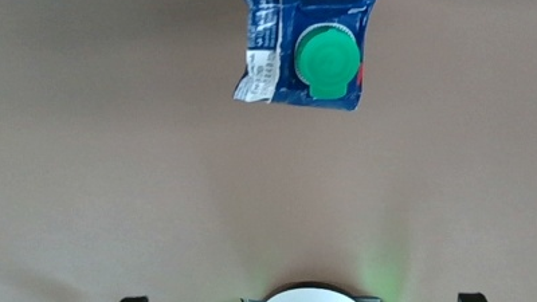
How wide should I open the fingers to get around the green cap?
approx. 1.3 inches

